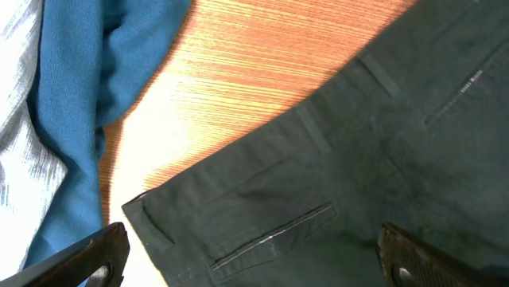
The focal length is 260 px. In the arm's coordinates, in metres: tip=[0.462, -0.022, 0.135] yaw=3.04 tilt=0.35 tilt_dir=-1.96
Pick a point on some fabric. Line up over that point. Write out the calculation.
Fabric: at (386, 151)
Where the gripper would land: (238, 162)
Error right in the image ≈ 0.141 m
Error up in the image ≈ 0.008 m
Image right, in the arm's axes = (cos(yaw), sin(yaw)) = (cos(3.04), sin(3.04)) = (-0.995, 0.101)
Image up, in the arm's axes = (-sin(yaw), cos(yaw)) = (-0.101, -0.995)
Move = error right × image right + error up × image up = 0.141 × (-0.995, 0.101) + 0.008 × (-0.101, -0.995) = (-0.141, 0.006) m
Goal = tip + move = (0.462, -0.022) + (-0.141, 0.006) = (0.321, -0.016) m
Distance to move = √((-0.141)² + 0.006²) = 0.141 m
Lined up before the move (within 0.02 m)? 0.141 ≥ 0.02, so no
